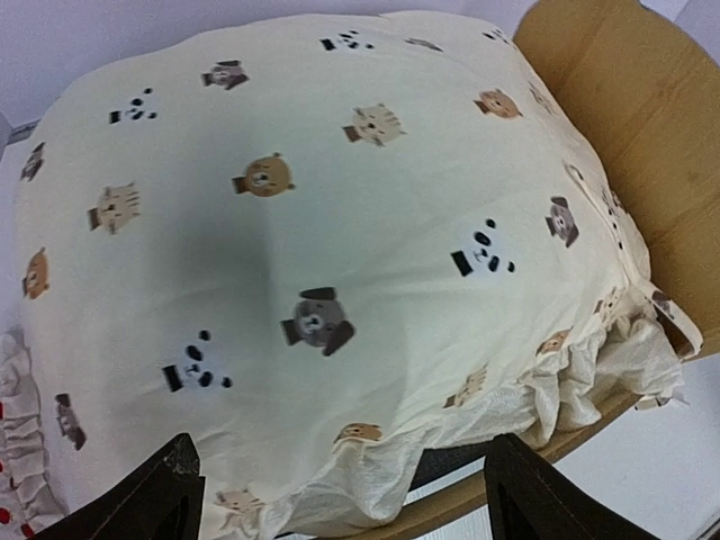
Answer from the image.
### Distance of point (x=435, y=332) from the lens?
16.8 cm

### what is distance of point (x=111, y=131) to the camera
19.5 cm

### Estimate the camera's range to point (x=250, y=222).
17.7 cm

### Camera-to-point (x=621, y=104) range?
26.1 cm

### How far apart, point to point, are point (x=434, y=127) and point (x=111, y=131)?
19.5 cm

